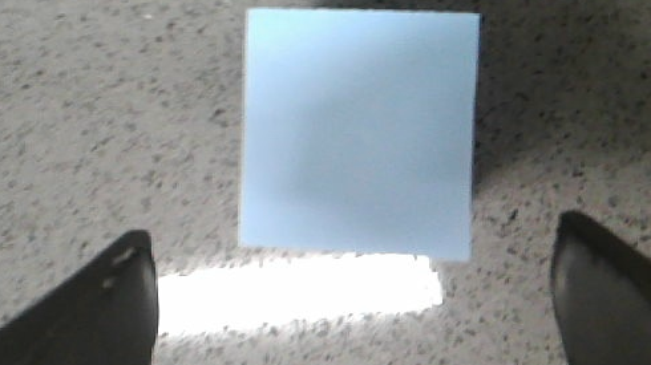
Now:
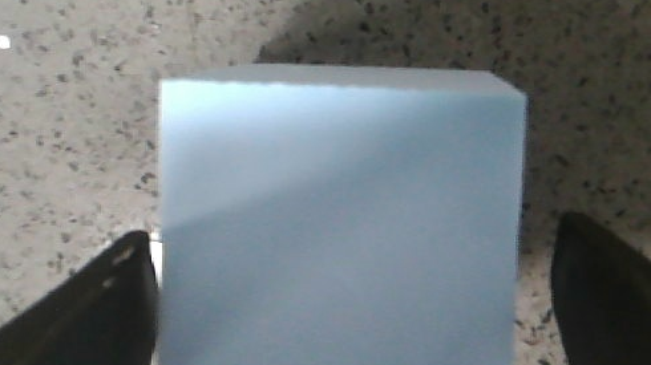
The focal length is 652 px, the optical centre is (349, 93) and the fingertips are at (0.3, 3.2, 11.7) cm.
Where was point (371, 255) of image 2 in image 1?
[379, 120]
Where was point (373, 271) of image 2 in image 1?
[381, 130]
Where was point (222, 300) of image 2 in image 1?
[283, 148]
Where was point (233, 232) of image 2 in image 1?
[291, 105]
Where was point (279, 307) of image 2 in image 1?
[320, 152]
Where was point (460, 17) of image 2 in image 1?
out of view
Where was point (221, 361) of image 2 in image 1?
[282, 188]
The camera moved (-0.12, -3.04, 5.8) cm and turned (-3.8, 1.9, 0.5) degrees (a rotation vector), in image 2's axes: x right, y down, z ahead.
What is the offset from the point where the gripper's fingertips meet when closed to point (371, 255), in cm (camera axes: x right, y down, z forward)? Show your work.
Same point in image 1: (379, 120)
Lens distortion: small
Without the rotation = (379, 120) rotated by (3.8, -1.9, -0.5) degrees = (357, 77)
Parallax in y = 77 - 255 = -178 px
Pixels from centre = 77 - 93 = -16 px
Depth = (focal length · move down - pixels from centre · move ahead) / parallax = (652 · (-3.04) - (-16) · 5.8) / (-178) = (-1982.08 - (-92.8)) / (-178) = -1889.28 / (-178) = 10.6 cm
Right of the camera = (x - centre x) · depth / focal length = (371 - 349) · 10.6 / 652 = 0.4 cm
Down from the camera = (y - centre y) · depth / focal length = (255 - 93) · 10.6 / 652 = 2.6 cm
Offset = (right, down, depth) - fingertips = (0.4, 2.6, 10.6) - (0.3, 3.2, 11.7) = (0.1, -0.6, -1.1) cm
Between the fingers? yes
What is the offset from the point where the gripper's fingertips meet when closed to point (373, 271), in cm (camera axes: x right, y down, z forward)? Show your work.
Same point in image 1: (381, 130)
Lens distortion: small
Without the rotation = (381, 130) rotated by (3.8, -1.9, -0.5) degrees = (359, 87)
Parallax in y = 87 - 271 = -184 px
Pixels from centre = 87 - 93 = -6 px
Depth = (focal length · move down - pixels from centre · move ahead) / parallax = (652 · (-3.04) - (-6) · 5.8) / (-184) = (-1982.08 - (-34.8)) / (-184) = -1947.28 / (-184) = 10.6 cm
Right of the camera = (x - centre x) · depth / focal length = (373 - 349) · 10.6 / 652 = 0.4 cm
Down from the camera = (y - centre y) · depth / focal length = (271 - 93) · 10.6 / 652 = 2.9 cm
Offset = (right, down, depth) - fingertips = (0.4, 2.9, 10.6) - (0.3, 3.2, 11.7) = (0.1, -0.3, -1.1) cm
Between the fingers? yes
